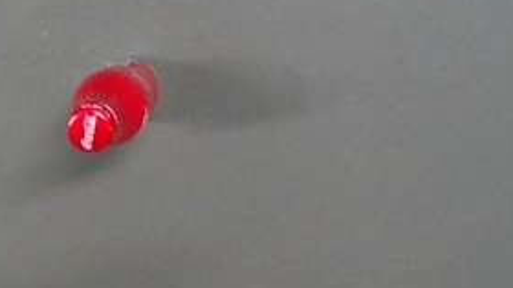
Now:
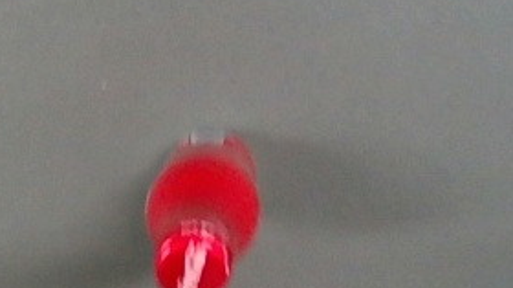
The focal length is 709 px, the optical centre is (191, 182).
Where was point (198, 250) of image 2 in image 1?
[91, 117]
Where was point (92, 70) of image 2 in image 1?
[36, 24]
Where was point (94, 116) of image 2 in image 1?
[40, 57]
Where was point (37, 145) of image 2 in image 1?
[2, 82]
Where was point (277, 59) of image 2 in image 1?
[168, 4]
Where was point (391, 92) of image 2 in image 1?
[252, 22]
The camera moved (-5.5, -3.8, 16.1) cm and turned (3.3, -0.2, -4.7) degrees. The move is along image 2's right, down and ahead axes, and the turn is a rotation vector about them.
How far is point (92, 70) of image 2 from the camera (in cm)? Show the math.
Same point in image 1: (36, 24)
Lens distortion: small
Corrected for the turn = (36, 24) rotated by (-3.3, 0.2, 4.7) degrees = (52, 55)
Parallax in x = 52 - 92 = -40 px
Pixels from centre = 52 - 191 = -139 px
Depth = (focal length × move right - pixels from centre × move ahead) / parallax = (709 × (-5.5) - (-139) × 16.1) / (-40) = (-3899.5 - (-2237.9)) / (-40) = -1661.6 / (-40) = 41.5 cm
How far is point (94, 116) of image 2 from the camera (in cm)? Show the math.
Same point in image 1: (40, 57)
Lens distortion: small
Corrected for the turn = (40, 57) rotated by (-3.3, 0.2, 4.7) degrees = (53, 87)
Parallax in x = 53 - 94 = -41 px
Pixels from centre = 53 - 191 = -138 px
Depth = (focal length × move right - pixels from centre × move ahead) / parallax = (709 × (-5.5) - (-138) × 16.1) / (-41) = (-3899.5 - (-2221.8)) / (-41) = -1677.7 / (-41) = 40.9 cm
